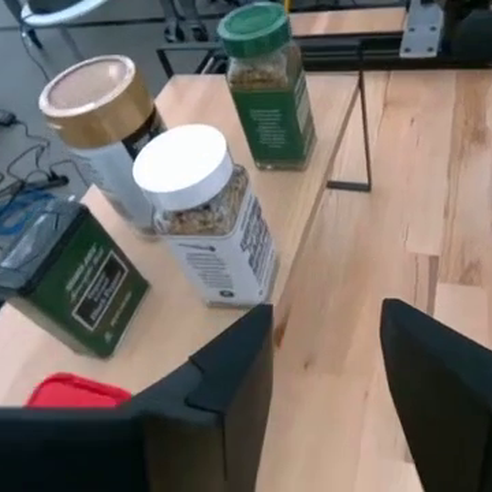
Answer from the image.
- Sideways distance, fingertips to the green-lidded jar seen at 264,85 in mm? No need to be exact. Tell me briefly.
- 26 millimetres left, roughly.
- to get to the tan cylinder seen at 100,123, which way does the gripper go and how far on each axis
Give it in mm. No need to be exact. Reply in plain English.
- 113 millimetres left, 38 millimetres up and 153 millimetres forward in the hand's frame.
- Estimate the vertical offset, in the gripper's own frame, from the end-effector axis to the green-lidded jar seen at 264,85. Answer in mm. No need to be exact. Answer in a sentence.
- The gripper's vertical error to the green-lidded jar seen at 264,85, expressed in its own frame, is 58 millimetres up.
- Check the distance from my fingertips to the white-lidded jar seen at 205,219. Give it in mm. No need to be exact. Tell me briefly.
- Close to 113 millimetres.
